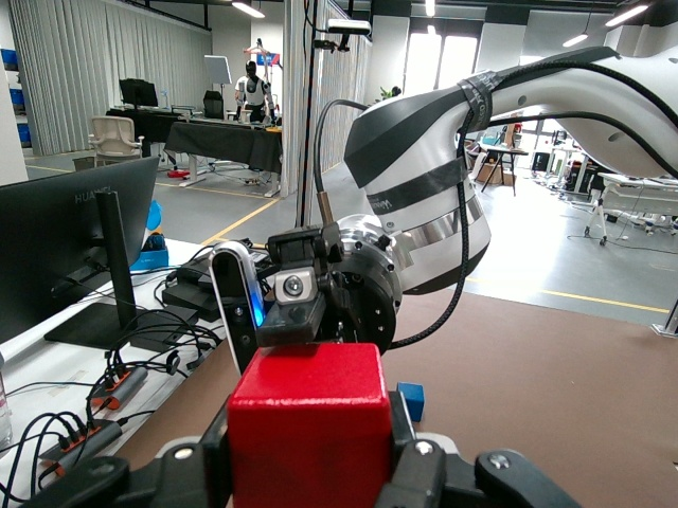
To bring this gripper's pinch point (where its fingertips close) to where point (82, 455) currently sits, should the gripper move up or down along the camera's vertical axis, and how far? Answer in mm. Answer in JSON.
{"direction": "down", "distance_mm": 239}

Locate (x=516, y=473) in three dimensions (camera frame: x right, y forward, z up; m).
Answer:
(0.043, 0.102, -0.054)

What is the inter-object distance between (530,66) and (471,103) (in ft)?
0.23

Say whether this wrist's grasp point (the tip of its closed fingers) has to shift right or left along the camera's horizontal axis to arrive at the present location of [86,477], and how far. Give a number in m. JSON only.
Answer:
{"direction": "left", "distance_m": 0.054}

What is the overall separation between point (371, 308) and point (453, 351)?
797 millimetres

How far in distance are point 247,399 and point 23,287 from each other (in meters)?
0.84

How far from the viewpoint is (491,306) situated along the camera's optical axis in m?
1.33

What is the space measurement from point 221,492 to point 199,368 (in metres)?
0.82

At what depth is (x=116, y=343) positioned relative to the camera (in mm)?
854

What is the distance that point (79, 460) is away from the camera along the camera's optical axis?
0.62 meters

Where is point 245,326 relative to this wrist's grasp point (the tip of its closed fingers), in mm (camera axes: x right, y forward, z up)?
(-55, 110, 17)

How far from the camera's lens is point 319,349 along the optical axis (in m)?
0.15

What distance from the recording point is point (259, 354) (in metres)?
0.15

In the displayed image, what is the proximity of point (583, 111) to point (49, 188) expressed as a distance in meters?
0.84

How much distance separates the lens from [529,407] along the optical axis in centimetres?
86.4

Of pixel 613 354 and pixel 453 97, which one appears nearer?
pixel 453 97

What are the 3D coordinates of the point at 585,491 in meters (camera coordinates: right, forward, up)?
(0.404, 0.676, -0.388)

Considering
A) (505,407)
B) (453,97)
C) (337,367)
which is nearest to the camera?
(337,367)

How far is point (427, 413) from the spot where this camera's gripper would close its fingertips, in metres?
0.73

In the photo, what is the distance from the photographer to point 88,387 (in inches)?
31.05

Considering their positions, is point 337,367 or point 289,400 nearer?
point 289,400

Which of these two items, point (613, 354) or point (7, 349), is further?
point (613, 354)

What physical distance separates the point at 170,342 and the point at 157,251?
1.700ft

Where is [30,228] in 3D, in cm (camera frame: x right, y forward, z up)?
(-55.4, 72.2, 5.4)

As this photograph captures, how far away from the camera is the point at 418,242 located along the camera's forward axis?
0.39 m

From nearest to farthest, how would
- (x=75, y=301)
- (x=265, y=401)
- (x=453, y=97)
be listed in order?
(x=265, y=401)
(x=453, y=97)
(x=75, y=301)

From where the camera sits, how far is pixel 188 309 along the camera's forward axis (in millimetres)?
1108
